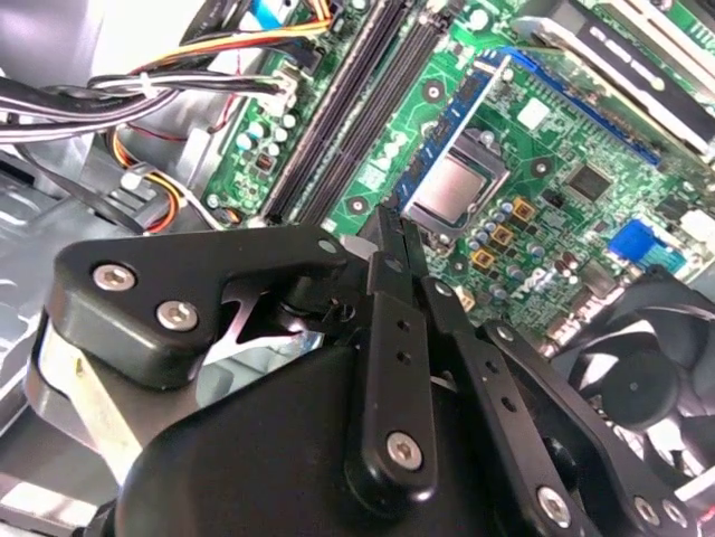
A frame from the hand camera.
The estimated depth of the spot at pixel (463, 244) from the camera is 27.2 centimetres.
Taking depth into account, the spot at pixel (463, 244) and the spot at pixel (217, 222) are 14.9 centimetres apart.
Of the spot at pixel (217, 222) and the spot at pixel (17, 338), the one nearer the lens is the spot at pixel (17, 338).
